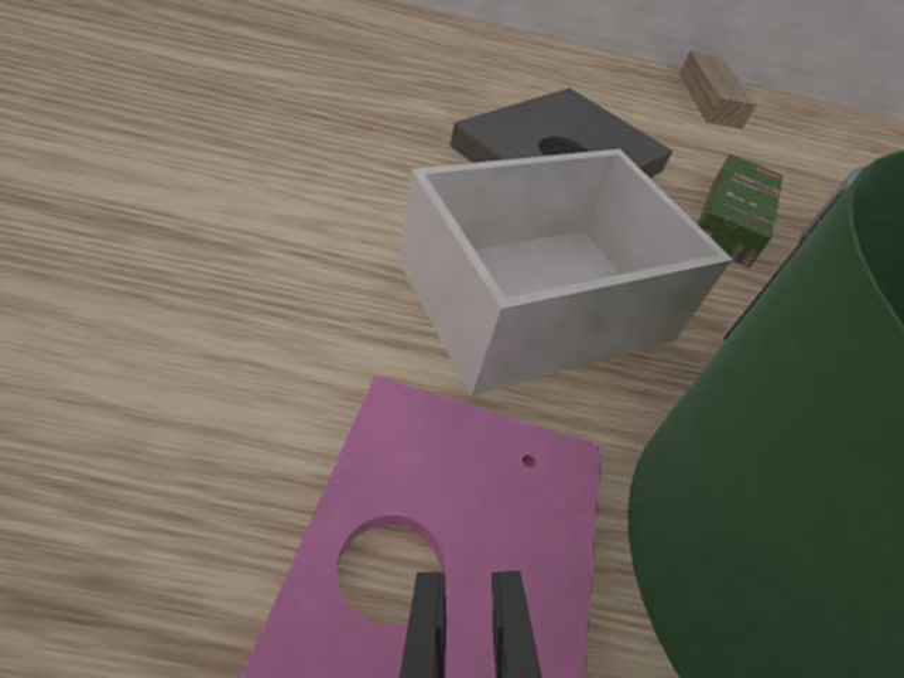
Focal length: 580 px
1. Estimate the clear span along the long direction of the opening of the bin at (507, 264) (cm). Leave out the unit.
11
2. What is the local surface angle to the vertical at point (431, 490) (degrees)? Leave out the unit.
90
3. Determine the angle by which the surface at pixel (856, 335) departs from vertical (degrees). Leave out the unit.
0
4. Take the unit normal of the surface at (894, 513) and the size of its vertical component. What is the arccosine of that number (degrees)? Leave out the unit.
90
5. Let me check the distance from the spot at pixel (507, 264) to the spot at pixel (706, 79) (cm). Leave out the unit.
32
